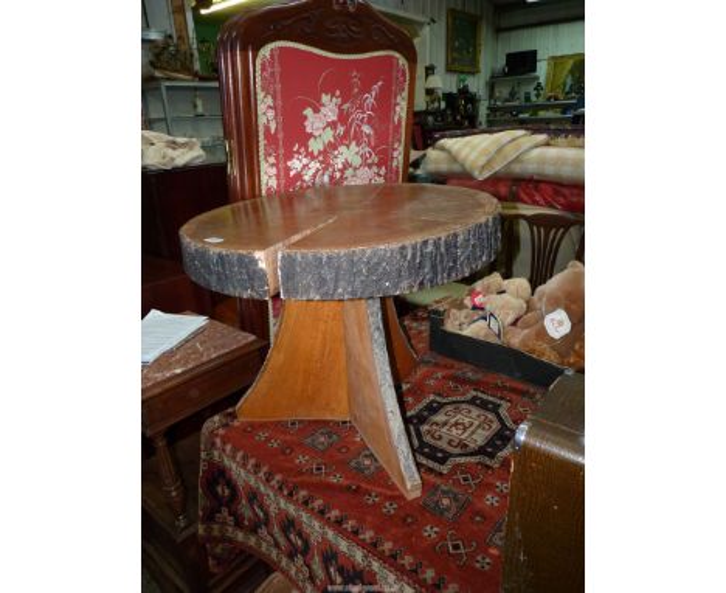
Input: Estimate the camera's range to the paper on table at (x=165, y=332). Use m.
Output: 1.28 m
